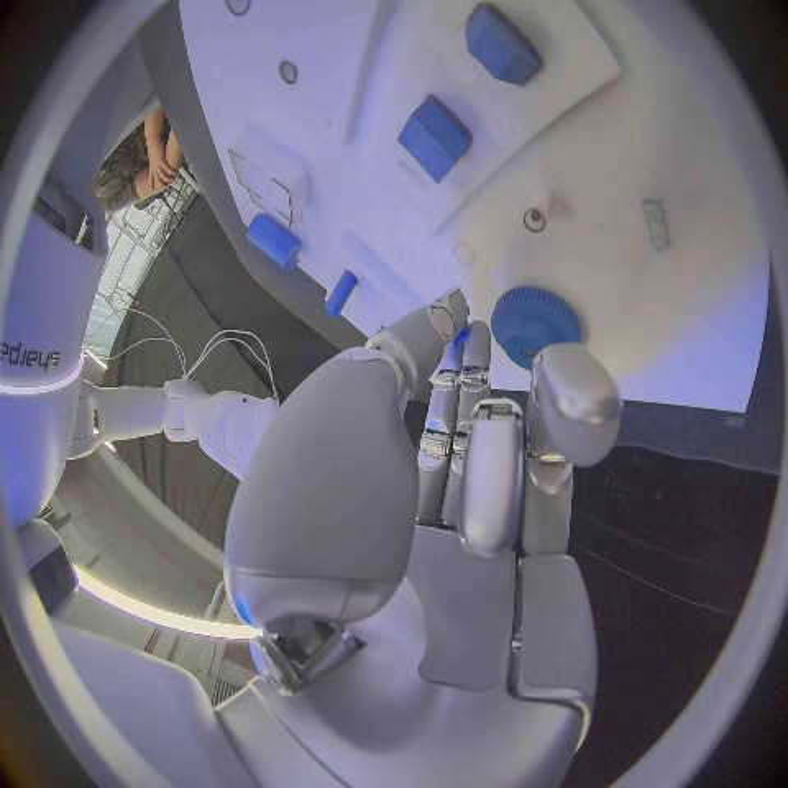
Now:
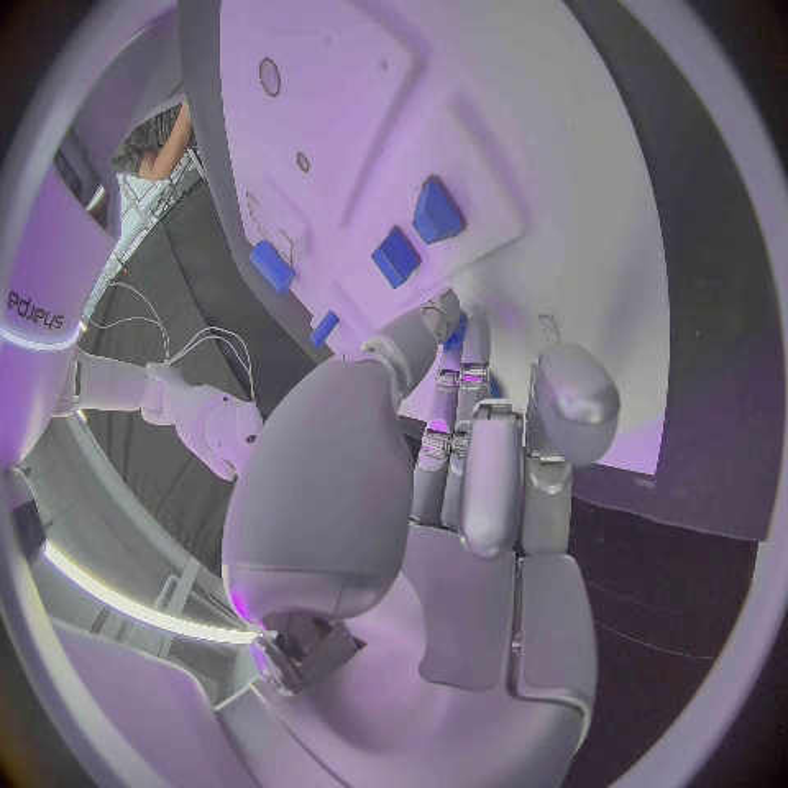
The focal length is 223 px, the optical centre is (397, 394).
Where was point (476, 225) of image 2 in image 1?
[556, 61]
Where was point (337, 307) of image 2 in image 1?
[353, 264]
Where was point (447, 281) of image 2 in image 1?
[510, 167]
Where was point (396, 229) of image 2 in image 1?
[431, 98]
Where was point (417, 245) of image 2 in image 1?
[465, 113]
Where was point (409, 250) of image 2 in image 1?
[454, 125]
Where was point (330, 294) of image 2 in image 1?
[343, 250]
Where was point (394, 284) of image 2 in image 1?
[437, 176]
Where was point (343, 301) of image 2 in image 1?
[360, 252]
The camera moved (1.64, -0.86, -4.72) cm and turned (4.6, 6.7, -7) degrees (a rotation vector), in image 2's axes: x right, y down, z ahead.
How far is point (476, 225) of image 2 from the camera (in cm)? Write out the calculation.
Same point in image 1: (556, 61)
Lens distortion: too large to triangulate
Depth ≈ 8.5 cm
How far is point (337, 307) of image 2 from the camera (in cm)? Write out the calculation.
Same point in image 1: (353, 264)
Lens distortion: too large to triangulate
Depth ≈ 25.5 cm
